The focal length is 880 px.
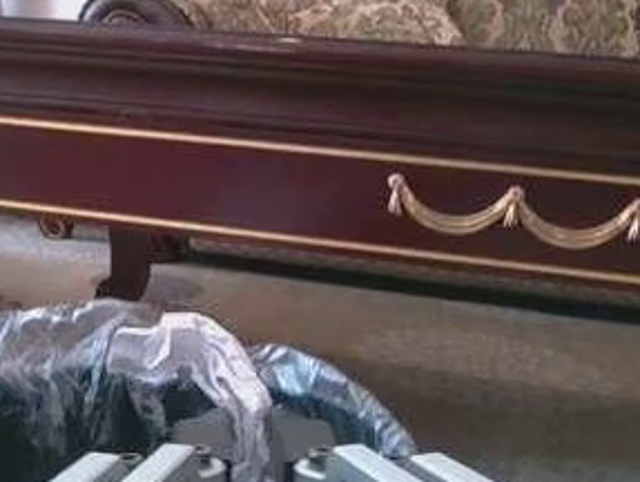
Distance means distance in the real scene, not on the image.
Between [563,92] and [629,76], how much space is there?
0.055 meters

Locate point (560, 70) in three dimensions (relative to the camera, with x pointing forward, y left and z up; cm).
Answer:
(78.5, -20.6, 14.8)

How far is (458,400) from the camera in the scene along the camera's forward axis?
138.4cm

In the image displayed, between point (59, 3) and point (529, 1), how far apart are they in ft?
5.039

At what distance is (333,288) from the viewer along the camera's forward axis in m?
2.028

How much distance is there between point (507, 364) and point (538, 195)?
0.817m

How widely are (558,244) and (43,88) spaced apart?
53.4 cm

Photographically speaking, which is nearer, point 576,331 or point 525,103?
point 525,103

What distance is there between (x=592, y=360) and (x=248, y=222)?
102.2cm

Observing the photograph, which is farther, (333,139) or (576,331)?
(576,331)

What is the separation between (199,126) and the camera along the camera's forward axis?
0.866 meters

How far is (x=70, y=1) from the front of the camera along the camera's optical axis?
291.1 centimetres

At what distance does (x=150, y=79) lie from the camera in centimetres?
85.8

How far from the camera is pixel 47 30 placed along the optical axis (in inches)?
33.28

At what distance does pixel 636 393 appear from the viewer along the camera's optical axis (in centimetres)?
152.5

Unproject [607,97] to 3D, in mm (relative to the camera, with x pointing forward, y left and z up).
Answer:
(797, -248, 126)

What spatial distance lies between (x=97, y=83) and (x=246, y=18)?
4.401 feet

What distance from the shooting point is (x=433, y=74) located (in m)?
0.805

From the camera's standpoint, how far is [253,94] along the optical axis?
849 mm

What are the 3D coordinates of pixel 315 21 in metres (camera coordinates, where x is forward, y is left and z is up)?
(2.354, 0.018, 0.591)
